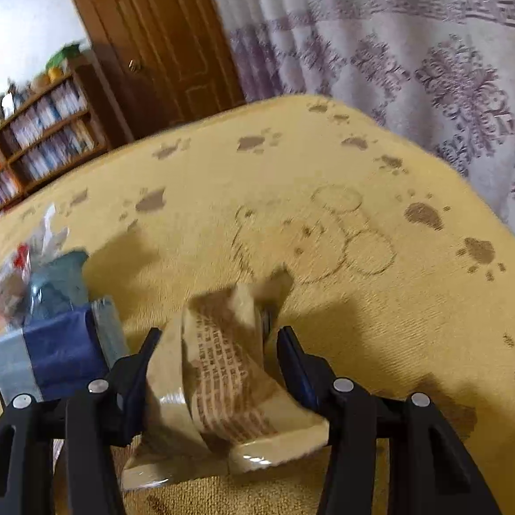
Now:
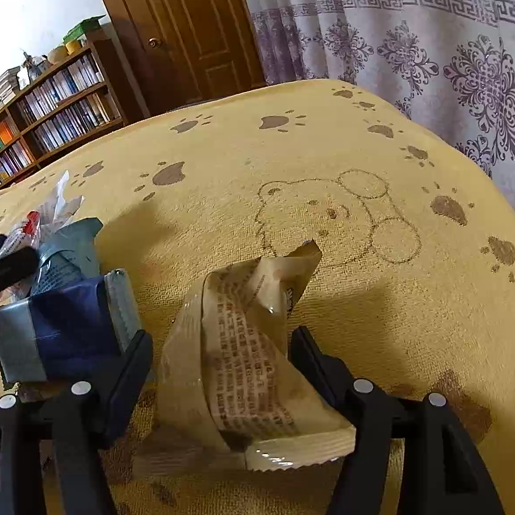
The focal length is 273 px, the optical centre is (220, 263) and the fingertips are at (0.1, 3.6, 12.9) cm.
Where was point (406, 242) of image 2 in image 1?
[380, 253]
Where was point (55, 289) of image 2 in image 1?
[47, 318]
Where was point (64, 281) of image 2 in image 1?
[55, 310]
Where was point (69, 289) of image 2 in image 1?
[60, 317]
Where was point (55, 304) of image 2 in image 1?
[48, 332]
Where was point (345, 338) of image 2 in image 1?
[321, 349]
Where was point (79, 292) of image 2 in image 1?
[69, 319]
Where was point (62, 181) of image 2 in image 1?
[48, 215]
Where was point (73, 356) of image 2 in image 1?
[67, 380]
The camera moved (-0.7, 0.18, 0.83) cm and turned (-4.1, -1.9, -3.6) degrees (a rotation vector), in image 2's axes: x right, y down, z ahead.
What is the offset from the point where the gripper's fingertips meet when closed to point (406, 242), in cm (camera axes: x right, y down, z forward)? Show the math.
Same point in image 1: (380, 253)
Lens distortion: too large to triangulate
Depth ~ 13.4 cm
Right of the camera ~ 11.1 cm
Down from the camera ~ -1.3 cm
From the fingertips = (right, down, depth) - fingertips = (11.1, -1.3, 13.4) - (0.1, 3.6, 12.9) = (11.0, -4.9, 0.5) cm
Would closing now pinch that exact spot? no
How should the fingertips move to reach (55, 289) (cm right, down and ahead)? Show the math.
Same point in image 1: (47, 318)
Lens distortion: too large to triangulate
Depth ~ 13.0 cm
Right of the camera ~ -9.1 cm
Down from the camera ~ 1.5 cm
From the fingertips = (right, down, depth) - fingertips = (-9.1, 1.5, 13.0) - (0.1, 3.6, 12.9) = (-9.2, -2.1, 0.1) cm
Would closing now pinch that exact spot? no
